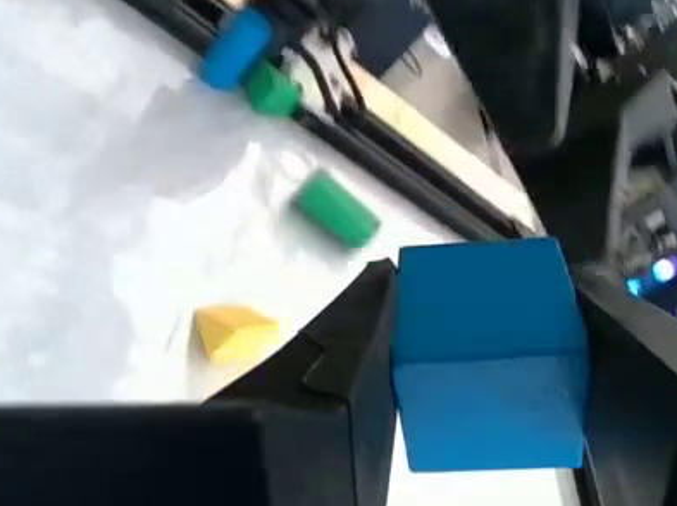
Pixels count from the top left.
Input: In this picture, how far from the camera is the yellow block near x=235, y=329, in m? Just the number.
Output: 0.280
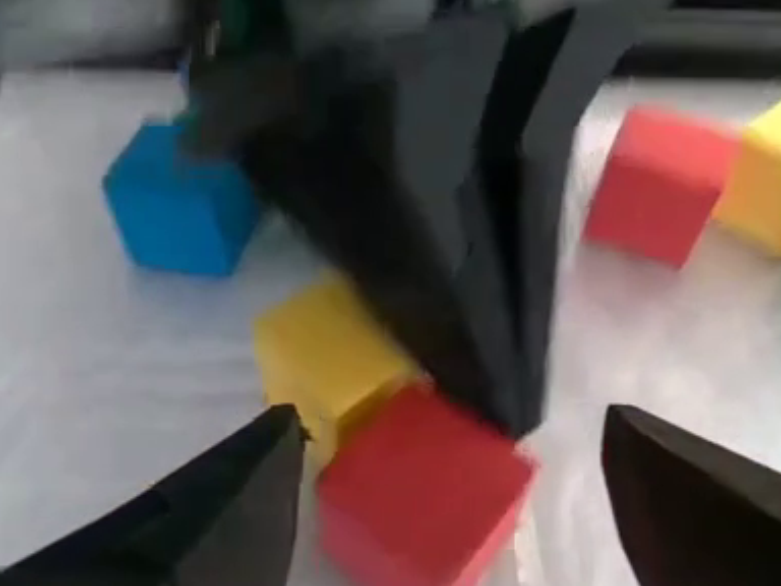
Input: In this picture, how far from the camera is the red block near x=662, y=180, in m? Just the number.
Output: 0.175
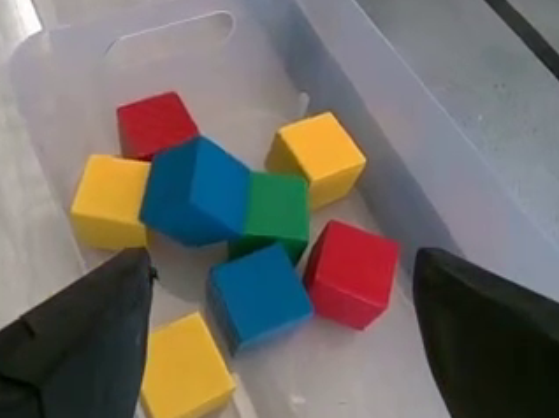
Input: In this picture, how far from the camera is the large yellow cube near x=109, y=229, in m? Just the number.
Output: 0.232
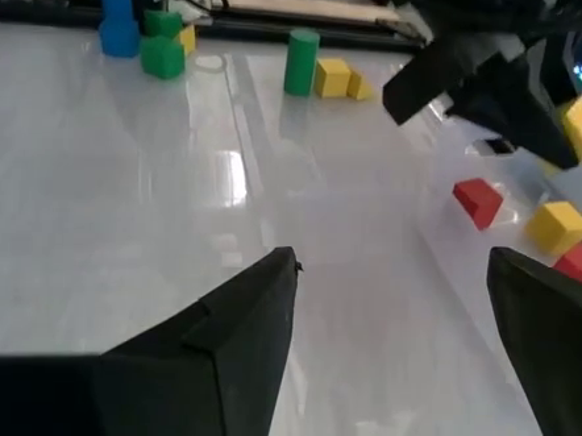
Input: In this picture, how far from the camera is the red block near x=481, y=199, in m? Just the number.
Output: 0.337
